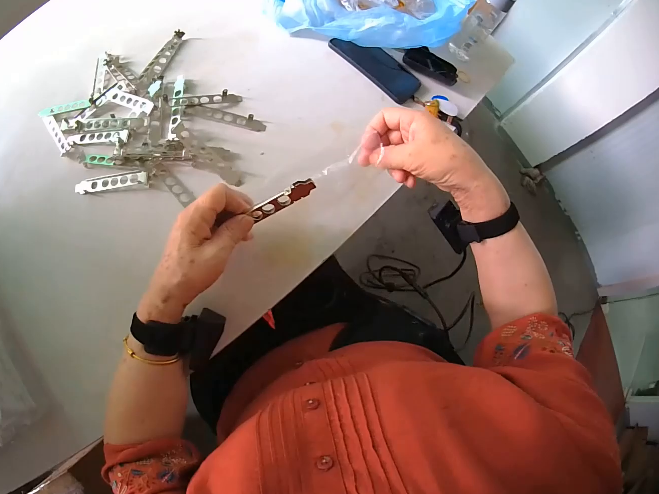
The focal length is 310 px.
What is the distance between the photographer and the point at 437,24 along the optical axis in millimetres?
391

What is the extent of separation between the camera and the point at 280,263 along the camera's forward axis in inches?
14.41

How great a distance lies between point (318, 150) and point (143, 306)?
0.293 m

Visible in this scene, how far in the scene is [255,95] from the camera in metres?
0.400

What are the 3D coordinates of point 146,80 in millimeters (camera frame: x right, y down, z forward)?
(-269, -249, 354)

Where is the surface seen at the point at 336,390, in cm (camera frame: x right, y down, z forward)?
(1.0, 13.3, 26.5)

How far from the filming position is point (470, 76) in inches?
20.19

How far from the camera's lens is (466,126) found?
1.497 metres

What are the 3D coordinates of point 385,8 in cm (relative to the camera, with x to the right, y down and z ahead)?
(10.3, -35.6, 36.2)

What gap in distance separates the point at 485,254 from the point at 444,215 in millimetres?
70

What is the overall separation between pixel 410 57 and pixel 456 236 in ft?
1.100

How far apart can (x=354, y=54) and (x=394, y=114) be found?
0.754ft

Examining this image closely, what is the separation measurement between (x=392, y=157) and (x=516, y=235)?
16.2cm

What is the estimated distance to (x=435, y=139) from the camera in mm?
280

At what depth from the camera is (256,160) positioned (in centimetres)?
38.4

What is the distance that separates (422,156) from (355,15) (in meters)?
0.294

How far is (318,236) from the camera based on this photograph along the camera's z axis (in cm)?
38.8

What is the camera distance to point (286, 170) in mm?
392
